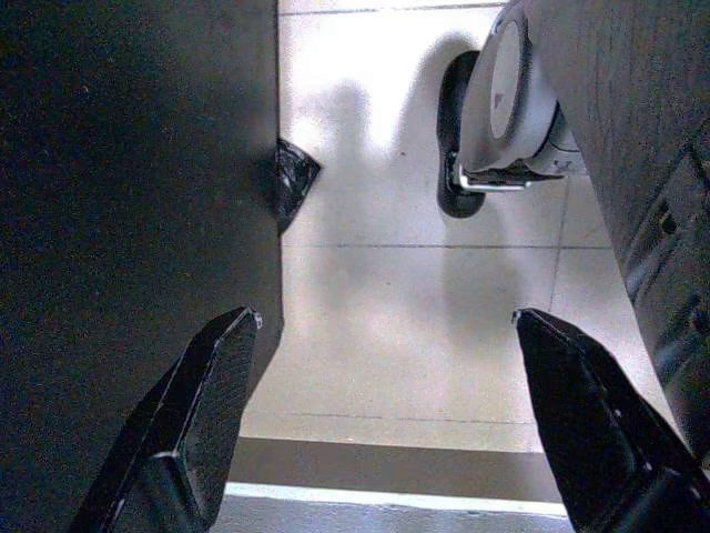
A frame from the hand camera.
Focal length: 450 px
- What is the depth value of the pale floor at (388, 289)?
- 67.0 centimeters
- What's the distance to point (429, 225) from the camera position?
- 62.8 centimeters
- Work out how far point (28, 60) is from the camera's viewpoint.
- 20.2 centimeters
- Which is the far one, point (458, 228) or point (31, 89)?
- point (458, 228)
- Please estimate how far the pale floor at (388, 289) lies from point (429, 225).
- 11.3 centimeters
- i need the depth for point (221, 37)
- 40.5 centimeters
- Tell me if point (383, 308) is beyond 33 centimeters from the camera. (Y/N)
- Y
